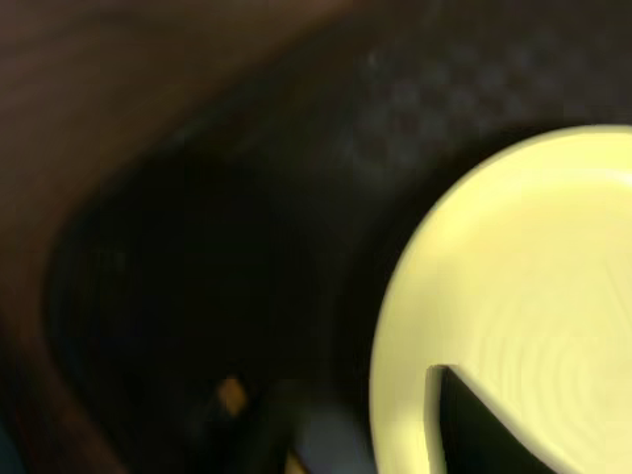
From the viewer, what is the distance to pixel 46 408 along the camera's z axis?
153mm

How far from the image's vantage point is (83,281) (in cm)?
16.2

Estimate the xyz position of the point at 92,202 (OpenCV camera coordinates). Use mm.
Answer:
(-83, -13, 169)

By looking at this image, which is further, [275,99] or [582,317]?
[275,99]

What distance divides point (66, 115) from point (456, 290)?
0.544ft

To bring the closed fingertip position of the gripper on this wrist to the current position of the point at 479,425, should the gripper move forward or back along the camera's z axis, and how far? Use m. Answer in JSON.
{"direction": "back", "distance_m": 0.030}

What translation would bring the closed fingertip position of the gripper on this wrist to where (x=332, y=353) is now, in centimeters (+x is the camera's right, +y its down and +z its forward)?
(-0.2, 0.8, 5.9)

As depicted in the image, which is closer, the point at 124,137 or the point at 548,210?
the point at 548,210

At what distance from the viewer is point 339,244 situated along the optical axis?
0.533 ft

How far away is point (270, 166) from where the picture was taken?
170mm

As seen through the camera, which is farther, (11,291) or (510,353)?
(11,291)

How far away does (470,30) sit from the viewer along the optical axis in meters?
0.182

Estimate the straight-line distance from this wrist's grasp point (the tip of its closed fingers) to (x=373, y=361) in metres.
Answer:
0.049

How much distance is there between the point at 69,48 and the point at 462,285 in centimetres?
18.5

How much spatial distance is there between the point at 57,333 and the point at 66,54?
0.113 meters

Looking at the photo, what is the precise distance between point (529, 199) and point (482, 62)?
2.63 inches

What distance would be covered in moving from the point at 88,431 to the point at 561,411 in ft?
0.529

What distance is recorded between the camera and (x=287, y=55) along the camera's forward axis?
182mm

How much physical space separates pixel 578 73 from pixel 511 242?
9.0 centimetres

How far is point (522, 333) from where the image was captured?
0.473 ft

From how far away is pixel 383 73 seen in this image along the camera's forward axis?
178 millimetres

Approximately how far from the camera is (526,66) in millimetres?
177

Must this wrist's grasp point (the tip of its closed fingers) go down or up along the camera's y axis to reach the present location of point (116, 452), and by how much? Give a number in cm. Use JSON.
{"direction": "down", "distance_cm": 3.9}

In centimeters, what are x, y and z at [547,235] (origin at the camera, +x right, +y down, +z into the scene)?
(8.6, -0.1, 15.1)

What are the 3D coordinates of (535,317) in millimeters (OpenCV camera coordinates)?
(78, 29, 145)
